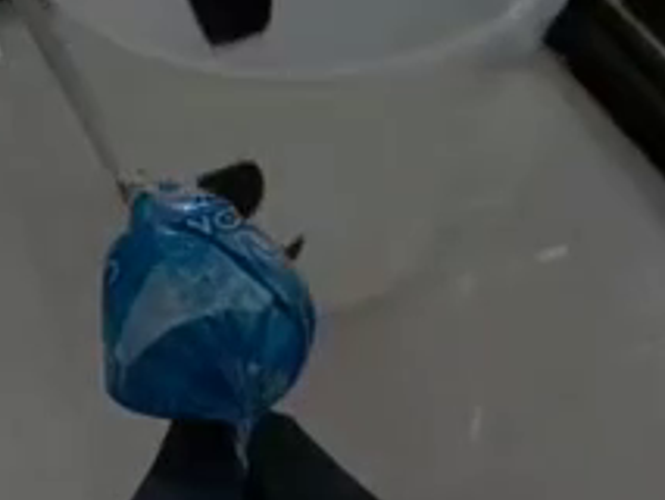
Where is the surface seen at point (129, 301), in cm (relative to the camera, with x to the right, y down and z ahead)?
(-2.1, 0.5, 10.4)

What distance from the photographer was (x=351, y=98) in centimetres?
25.2

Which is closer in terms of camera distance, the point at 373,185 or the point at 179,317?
the point at 179,317

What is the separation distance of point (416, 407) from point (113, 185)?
141 millimetres

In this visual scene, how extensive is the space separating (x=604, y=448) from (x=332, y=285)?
0.306 feet

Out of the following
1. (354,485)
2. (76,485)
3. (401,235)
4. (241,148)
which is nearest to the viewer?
(354,485)

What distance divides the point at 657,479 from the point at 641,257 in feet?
0.28

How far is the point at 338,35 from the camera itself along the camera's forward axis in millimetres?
369

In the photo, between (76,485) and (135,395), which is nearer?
(135,395)

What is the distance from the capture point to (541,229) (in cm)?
37.3

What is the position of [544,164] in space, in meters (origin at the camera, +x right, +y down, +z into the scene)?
(0.075, -0.031, 0.393)

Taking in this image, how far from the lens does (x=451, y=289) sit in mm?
354

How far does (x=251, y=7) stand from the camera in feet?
0.41

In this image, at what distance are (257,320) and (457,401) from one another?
0.23 m

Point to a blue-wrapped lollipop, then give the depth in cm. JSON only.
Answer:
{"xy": [207, 323], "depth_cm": 10.1}

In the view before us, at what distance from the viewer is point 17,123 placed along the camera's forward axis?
39.7 cm

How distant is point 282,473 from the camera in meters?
0.09

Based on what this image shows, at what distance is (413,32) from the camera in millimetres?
353

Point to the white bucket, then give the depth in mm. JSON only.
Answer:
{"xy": [388, 1], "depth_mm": 355}
